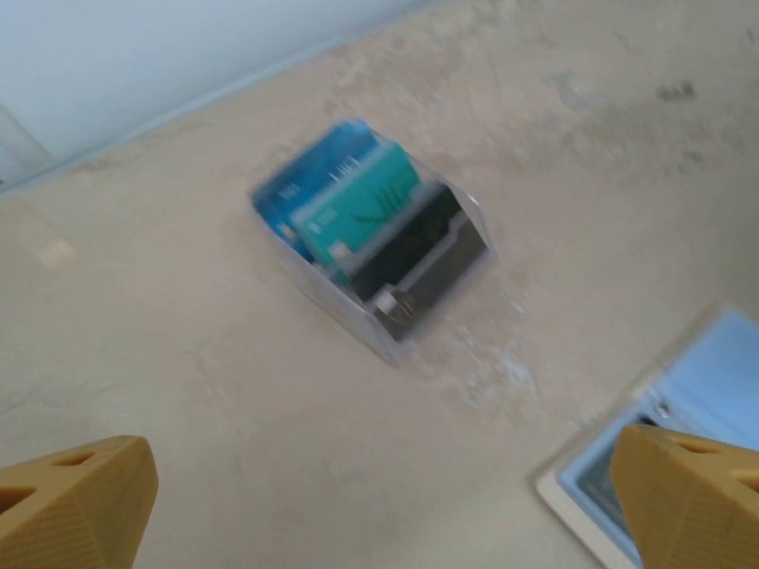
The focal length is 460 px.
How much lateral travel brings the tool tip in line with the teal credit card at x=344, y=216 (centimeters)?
left: 2.1
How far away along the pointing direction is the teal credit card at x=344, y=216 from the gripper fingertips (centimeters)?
20.3
